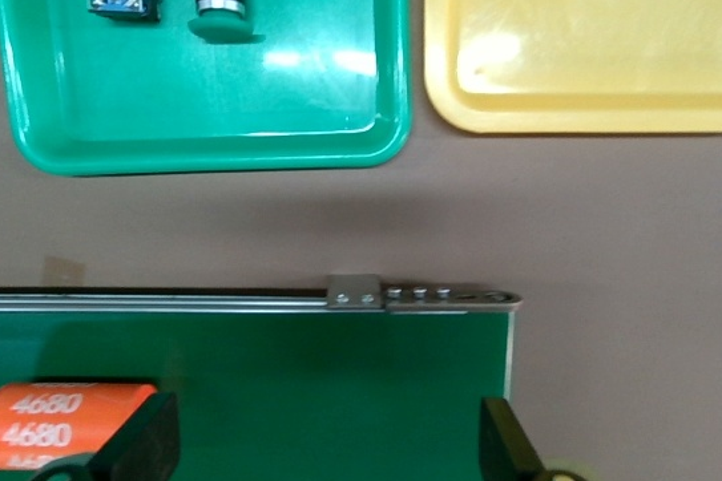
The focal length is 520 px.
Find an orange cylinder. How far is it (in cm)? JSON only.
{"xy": [32, 425], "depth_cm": 28.1}
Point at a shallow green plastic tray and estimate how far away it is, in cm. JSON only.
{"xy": [108, 97], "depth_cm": 34.2}
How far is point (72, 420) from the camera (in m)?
0.282
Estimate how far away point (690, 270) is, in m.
0.364
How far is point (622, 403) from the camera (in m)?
0.382
